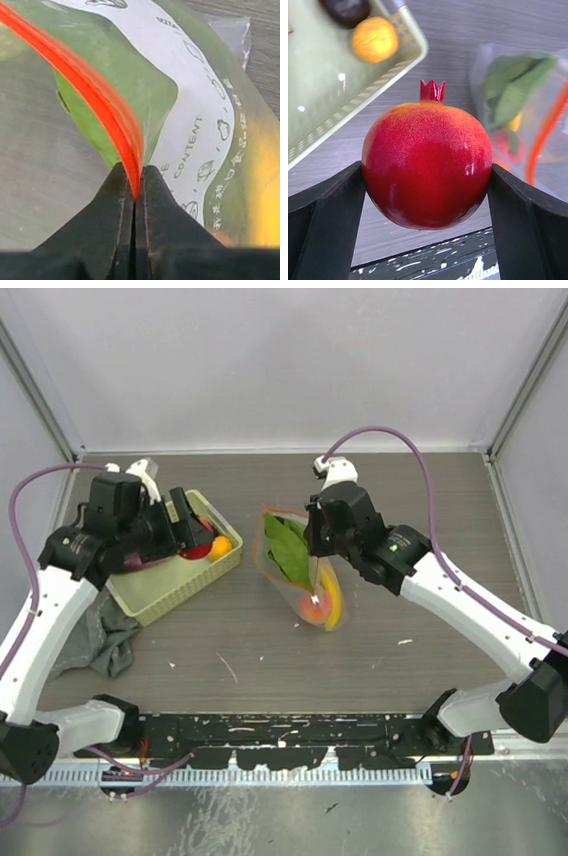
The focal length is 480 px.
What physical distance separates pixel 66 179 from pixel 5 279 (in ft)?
1.226

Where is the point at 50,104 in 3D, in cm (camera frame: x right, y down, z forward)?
(-7.8, -3.1, 41.1)

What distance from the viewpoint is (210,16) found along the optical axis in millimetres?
387

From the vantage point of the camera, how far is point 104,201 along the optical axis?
0.112 meters

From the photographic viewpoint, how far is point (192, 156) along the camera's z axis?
173 millimetres

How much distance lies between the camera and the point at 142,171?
0.444 feet

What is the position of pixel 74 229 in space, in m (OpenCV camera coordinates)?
(-0.013, 0.017, 0.094)

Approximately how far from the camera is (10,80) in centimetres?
42.1

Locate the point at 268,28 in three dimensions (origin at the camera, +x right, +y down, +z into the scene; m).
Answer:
(0.104, -0.090, 0.377)

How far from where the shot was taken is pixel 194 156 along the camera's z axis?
0.569ft

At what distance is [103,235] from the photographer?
0.296 ft

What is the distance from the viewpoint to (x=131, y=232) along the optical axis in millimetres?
99

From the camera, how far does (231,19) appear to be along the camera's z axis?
0.383 m
